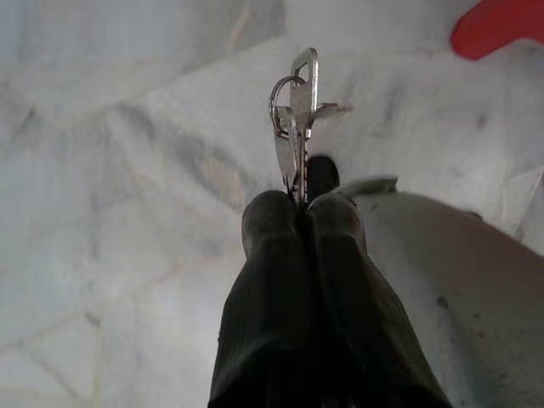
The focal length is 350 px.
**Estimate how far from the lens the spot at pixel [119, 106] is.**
roughly 0.627 m

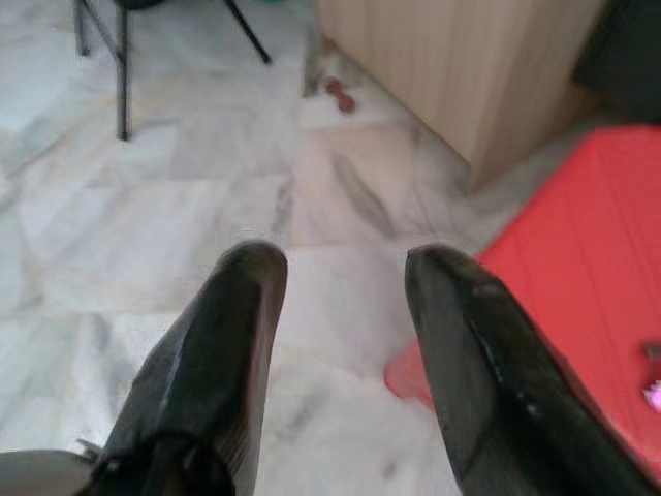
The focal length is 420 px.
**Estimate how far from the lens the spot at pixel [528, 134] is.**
roughly 0.802 m

